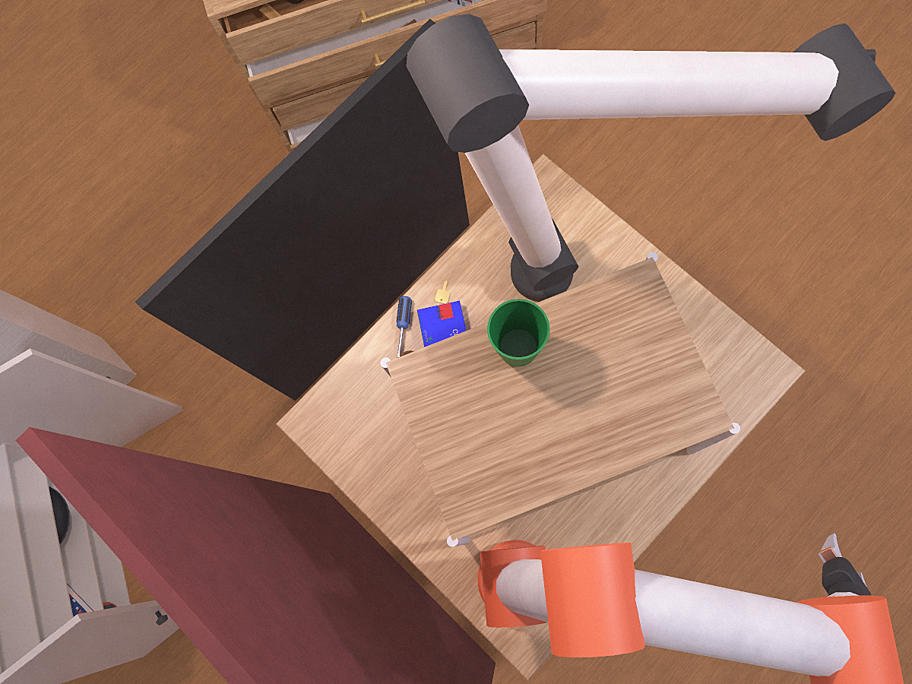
[request] Depth to pixel (695, 564), please.
(A) 4.2 feet
(B) 11.9 feet
(C) 20.2 feet
(D) 7.1 feet
[reply] (D)
[request] Can you measure the box at pixel (441, 322) to the screwdriver at pixel (403, 318)?
(A) 0.6 feet
(B) 0.4 feet
(C) 0.1 feet
(D) 0.2 feet
[reply] (D)
[request] How much larger is the depth of the screwdriver at pixel (403, 318) than that of the cup at pixel (518, 331)?
(A) 1.0 feet
(B) 0.5 feet
[reply] (A)
[request] Looking at this photo, is pixel (567, 115) farther from the camera than the box at pixel (441, 322)?
(A) No
(B) Yes
[reply] (A)
[request] Tell me if the key at pixel (442, 295) is beyond 11 feet from the camera.
(A) Yes
(B) No
[reply] (B)
[request] Which is nearest the camera out of pixel (903, 589) and pixel (634, 411)?
(A) pixel (634, 411)
(B) pixel (903, 589)
[reply] (A)
